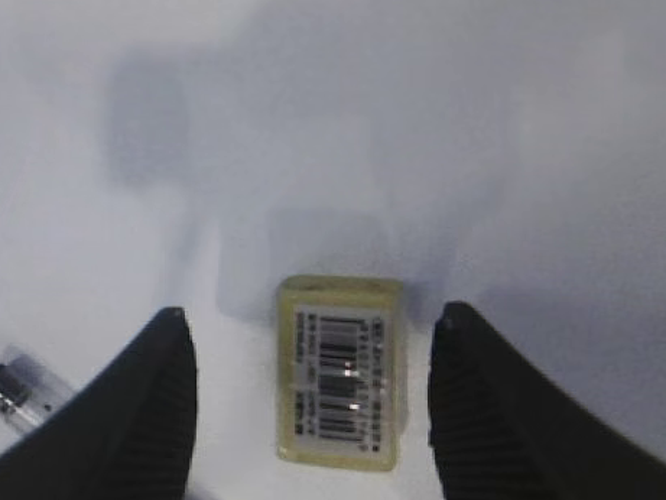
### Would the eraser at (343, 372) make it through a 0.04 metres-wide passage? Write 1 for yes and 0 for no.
1

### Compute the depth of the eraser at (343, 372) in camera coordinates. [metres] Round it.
Close to 0.12 metres.

